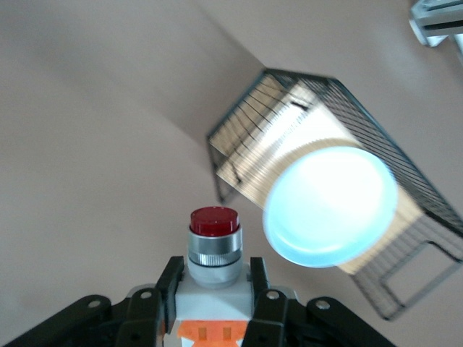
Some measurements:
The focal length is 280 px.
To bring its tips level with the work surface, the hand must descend 36.4 cm.
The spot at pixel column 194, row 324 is 39.4 cm above the work surface.
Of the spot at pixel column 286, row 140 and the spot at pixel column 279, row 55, the spot at pixel column 279, row 55 is lower.
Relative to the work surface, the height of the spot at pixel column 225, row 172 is 15.8 cm.
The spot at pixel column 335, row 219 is 16.1 cm above the work surface.
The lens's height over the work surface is 49.2 cm.
